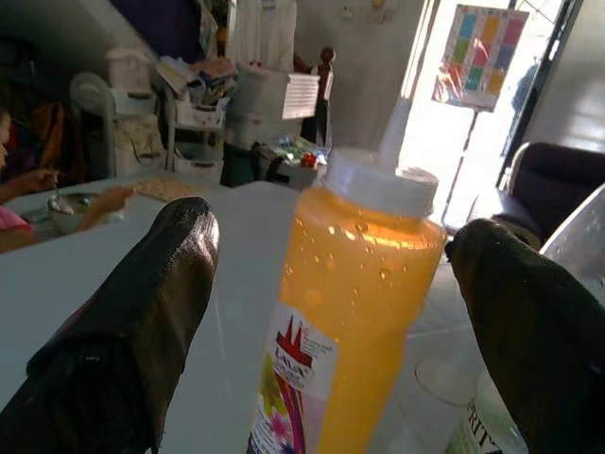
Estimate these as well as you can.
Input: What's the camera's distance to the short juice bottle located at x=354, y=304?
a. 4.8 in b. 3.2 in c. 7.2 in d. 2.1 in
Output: a
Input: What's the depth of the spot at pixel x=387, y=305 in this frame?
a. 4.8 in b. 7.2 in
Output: a
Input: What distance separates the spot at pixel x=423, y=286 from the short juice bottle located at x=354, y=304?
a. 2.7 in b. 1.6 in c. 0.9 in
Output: c
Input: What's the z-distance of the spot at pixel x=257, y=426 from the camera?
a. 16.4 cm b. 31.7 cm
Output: a
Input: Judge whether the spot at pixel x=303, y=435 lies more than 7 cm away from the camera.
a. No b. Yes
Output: b
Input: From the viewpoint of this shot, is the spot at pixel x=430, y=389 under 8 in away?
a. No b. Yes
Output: a
